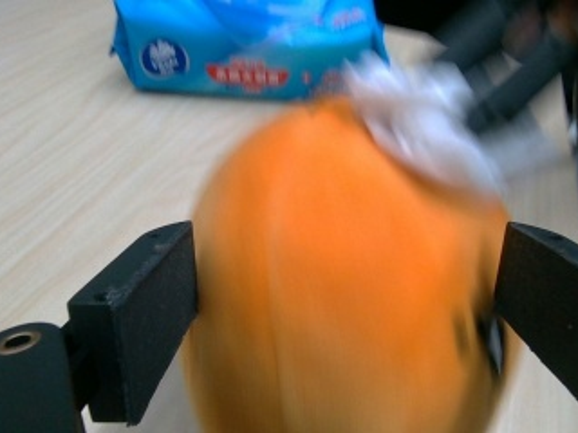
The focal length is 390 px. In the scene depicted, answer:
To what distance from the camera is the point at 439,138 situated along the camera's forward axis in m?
0.105

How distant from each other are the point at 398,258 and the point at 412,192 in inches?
0.80

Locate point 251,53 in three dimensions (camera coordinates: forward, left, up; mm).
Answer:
(283, 26, 117)

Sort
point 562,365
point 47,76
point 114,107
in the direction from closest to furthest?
point 562,365 < point 114,107 < point 47,76

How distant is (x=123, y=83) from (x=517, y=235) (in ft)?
1.072

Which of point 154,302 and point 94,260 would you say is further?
point 94,260

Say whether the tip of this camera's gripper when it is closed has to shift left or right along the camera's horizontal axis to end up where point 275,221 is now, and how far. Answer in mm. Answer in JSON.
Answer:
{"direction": "left", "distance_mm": 20}

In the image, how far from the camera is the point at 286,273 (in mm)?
85

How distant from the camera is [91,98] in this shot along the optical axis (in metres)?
0.311

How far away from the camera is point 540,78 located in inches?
4.54

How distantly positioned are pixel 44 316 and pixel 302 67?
0.223 meters

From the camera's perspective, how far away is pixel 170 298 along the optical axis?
0.081 metres

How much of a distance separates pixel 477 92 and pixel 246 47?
0.669 ft

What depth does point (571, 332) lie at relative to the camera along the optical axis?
2.73 inches

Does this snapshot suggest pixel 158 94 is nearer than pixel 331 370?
No

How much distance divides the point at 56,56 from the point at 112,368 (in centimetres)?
37.8

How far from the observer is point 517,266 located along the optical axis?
85mm

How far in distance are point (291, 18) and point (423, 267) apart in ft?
0.797

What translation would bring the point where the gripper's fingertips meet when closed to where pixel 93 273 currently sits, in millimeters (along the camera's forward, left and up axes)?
(90, 115, -21)

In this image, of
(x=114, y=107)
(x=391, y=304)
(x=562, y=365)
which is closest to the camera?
(x=562, y=365)

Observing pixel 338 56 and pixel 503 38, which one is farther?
pixel 338 56

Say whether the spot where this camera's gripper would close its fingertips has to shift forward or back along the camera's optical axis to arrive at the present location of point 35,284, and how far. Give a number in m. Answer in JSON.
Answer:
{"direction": "forward", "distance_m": 0.085}

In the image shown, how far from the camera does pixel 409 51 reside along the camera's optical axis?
38.8 cm

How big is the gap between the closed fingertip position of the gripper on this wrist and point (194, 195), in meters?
0.151

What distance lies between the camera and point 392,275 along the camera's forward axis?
3.79 inches

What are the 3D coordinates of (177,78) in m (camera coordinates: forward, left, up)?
(0.301, 0.083, 0.104)

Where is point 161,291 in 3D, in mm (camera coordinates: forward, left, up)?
(77, 24, -14)
